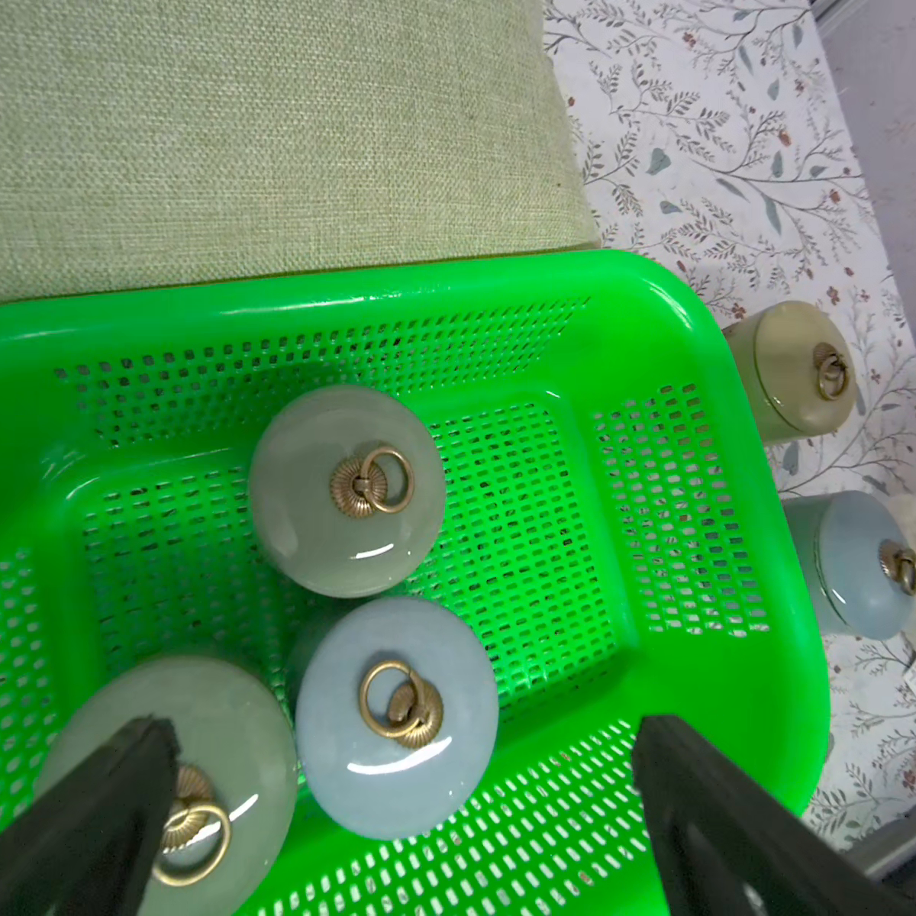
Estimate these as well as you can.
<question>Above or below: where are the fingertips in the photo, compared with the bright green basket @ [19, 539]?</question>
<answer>Below</answer>
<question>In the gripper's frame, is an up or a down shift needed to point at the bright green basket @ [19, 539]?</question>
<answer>Down</answer>
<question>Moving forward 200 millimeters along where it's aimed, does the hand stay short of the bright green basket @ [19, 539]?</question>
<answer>No</answer>
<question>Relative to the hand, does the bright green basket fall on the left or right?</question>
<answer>Left</answer>
